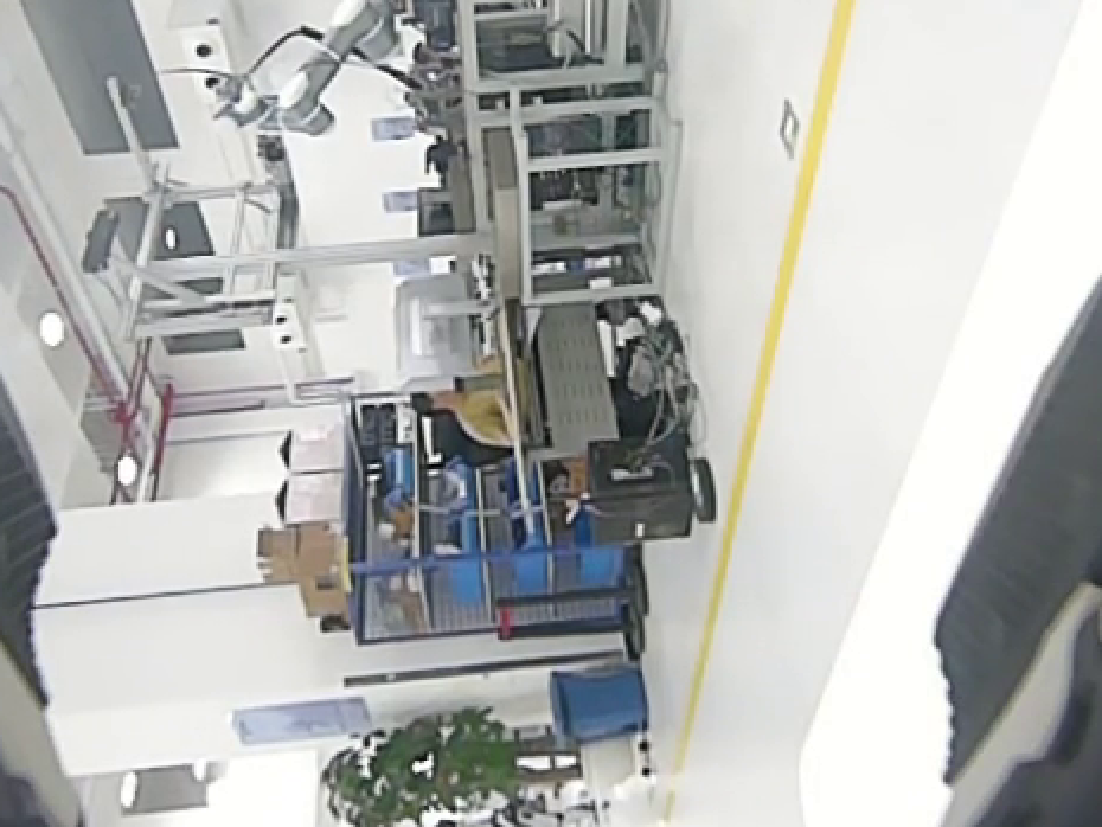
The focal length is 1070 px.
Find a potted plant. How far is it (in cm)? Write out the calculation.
Position in the image: (451, 759)
Edges: (328, 803), (516, 737)
Size in pixels = sqrt((516 - 328)^2 + (803 - 737)^2) = 199 px
Actual size: about 112.0 cm
Depth = focal length * actual size / size in pixels = 1070 * 112.0 / 199 = 602.2 cm
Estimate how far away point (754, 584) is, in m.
3.536
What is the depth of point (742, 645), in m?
3.773
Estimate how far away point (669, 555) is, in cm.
490.9
